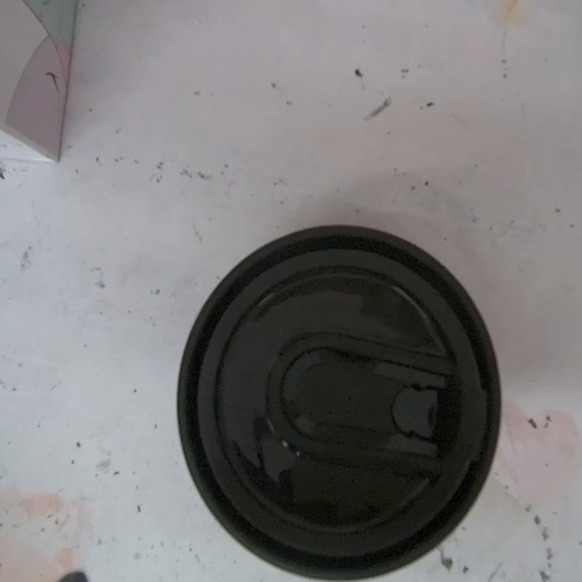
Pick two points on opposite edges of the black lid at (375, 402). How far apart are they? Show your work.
True size ≈ 8.8 cm
Edges: (178, 402), (499, 402)
Size in the image = 499 − 178 = 321 px
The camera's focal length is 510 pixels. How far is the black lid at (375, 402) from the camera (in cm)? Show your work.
Depth = focal length × true size / size in the image = 510 × 8.8 / 321 = 14.0 cm
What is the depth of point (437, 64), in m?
0.19
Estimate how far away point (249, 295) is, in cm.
14.1
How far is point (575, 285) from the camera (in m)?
0.18
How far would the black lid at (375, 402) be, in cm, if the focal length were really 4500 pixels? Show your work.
Depth = focal length × true size / size in the image = 4500 × 8.8 / 321 = 123.4 cm
